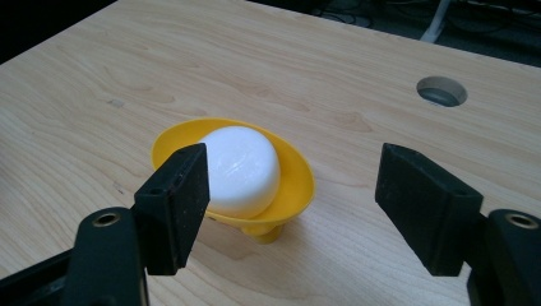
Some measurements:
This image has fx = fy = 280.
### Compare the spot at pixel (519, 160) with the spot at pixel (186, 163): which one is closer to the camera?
The spot at pixel (186, 163), I think.

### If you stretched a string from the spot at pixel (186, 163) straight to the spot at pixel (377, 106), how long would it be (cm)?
Approximately 25.5cm.

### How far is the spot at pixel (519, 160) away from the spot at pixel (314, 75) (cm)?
Roughly 21.3cm.

